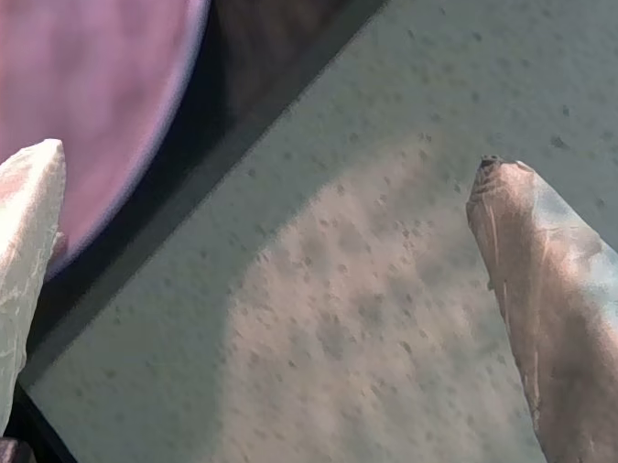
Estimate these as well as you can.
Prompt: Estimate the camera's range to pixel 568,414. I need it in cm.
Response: 9.3

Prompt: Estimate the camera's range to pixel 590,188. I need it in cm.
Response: 20.5

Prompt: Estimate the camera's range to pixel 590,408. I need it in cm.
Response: 8.8

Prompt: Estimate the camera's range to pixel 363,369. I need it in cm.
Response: 22.6

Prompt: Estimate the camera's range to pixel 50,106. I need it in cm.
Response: 16.1

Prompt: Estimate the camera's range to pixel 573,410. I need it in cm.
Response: 9.2

